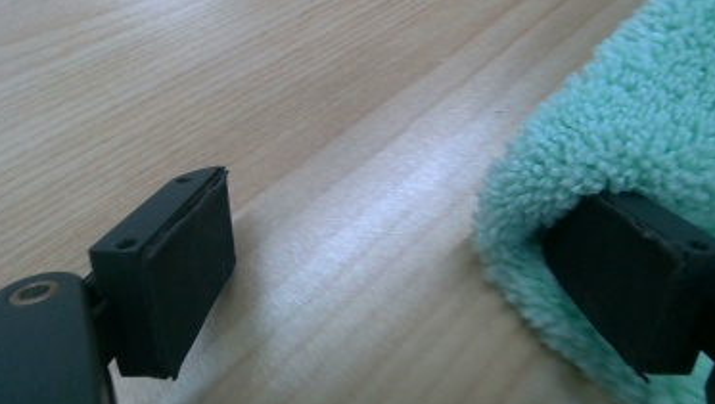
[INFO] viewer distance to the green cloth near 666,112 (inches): 3.3
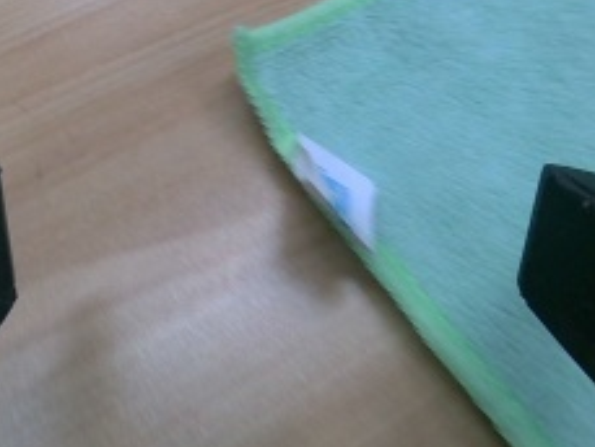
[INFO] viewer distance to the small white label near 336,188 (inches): 5.3
